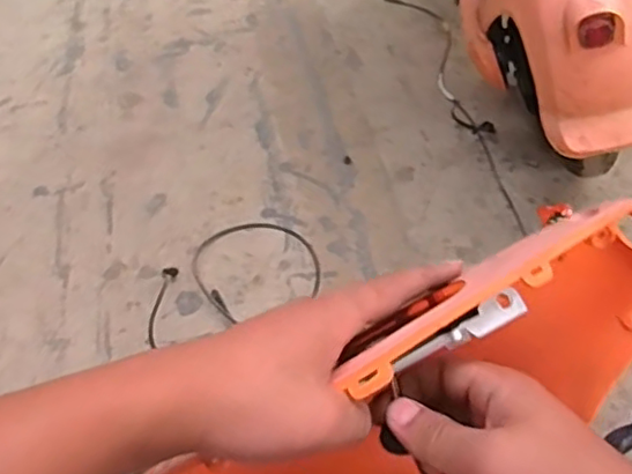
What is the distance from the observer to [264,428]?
0.302 metres

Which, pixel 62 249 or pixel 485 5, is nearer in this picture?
pixel 485 5

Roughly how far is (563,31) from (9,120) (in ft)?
3.039

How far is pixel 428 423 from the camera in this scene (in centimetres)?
32.5

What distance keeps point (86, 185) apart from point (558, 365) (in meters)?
0.870

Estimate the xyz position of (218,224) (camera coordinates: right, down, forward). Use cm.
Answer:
(-14.4, -1.9, 103.0)

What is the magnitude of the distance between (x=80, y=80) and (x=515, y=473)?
3.843 feet

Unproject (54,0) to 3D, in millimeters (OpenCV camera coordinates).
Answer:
(-544, -495, 1437)

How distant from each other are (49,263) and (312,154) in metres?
0.428

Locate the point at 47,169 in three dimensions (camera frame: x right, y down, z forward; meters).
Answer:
(-0.431, -0.110, 1.118)

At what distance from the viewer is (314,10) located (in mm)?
1358

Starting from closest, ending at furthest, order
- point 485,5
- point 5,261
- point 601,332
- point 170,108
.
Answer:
point 601,332, point 485,5, point 5,261, point 170,108

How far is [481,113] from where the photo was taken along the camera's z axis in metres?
1.134

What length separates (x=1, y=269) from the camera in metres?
0.993

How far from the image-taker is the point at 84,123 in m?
1.194

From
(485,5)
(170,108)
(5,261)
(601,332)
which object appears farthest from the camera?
(170,108)

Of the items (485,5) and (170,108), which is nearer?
(485,5)

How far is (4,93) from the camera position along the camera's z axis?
1246 mm

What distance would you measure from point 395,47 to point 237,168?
40.1 centimetres

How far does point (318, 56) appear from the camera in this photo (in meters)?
1.264

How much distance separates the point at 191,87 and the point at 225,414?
101.6 cm

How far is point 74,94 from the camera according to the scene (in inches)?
48.95
